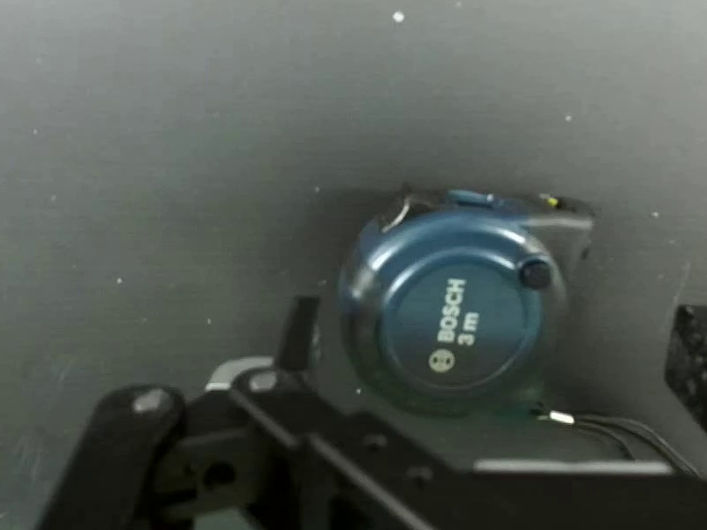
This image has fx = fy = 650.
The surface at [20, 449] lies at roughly 22.3 cm from the camera.
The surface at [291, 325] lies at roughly 13.8 cm from the camera.
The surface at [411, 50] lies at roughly 17.3 cm from the camera.
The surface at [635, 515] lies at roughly 8.7 cm from the camera.
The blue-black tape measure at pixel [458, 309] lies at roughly 16.7 cm from the camera.
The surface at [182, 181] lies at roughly 18.8 cm from the camera.
